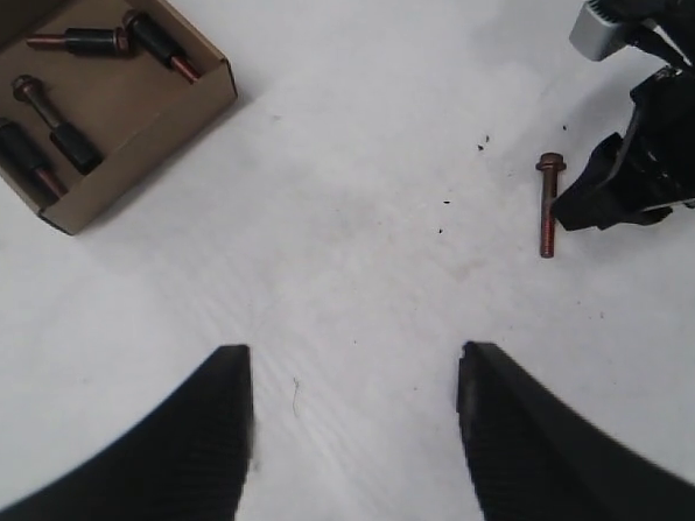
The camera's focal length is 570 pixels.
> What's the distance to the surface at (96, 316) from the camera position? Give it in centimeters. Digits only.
37.2
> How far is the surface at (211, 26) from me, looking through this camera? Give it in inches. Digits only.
16.5
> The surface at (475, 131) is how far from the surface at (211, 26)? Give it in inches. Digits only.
8.2
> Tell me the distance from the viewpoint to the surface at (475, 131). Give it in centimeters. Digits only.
41.3
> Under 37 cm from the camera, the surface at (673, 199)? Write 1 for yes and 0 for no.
1
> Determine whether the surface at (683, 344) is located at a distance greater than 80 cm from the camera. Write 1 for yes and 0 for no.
0
